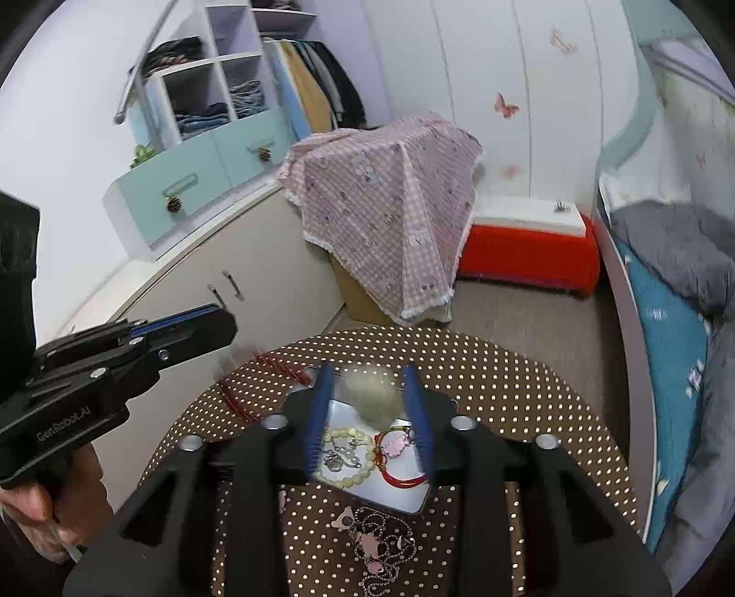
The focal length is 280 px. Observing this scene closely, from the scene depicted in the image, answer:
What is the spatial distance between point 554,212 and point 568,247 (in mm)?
201

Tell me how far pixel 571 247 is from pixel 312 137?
1194 mm

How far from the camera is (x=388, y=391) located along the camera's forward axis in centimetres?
22.7

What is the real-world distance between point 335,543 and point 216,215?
3.152 ft

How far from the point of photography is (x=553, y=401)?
22.5 cm

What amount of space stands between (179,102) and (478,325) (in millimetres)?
1587

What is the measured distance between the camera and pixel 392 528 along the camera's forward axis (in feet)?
0.592

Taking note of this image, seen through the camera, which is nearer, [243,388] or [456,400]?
[456,400]

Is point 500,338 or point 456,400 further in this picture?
point 500,338

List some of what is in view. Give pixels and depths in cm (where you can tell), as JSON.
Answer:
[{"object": "pearl bracelet", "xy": [354, 478]}, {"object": "beads", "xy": [271, 368], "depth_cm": 35.6}, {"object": "pale green jade pendant", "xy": [375, 397], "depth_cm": 24.1}, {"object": "red cord bracelet", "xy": [404, 483]}, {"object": "round brown dotted table", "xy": [528, 413], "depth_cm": 22.6}]

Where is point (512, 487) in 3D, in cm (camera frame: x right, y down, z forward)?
(12.6, 16.1, 18.1)

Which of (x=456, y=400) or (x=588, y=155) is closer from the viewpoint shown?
(x=456, y=400)

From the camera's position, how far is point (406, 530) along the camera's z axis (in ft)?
0.580

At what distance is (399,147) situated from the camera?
29.42 inches

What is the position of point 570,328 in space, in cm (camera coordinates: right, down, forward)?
(93.2, 12.9, 104.6)

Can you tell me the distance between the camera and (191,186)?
28.67 inches

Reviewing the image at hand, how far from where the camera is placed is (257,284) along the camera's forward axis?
93.1 centimetres

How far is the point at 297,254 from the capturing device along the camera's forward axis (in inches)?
42.58
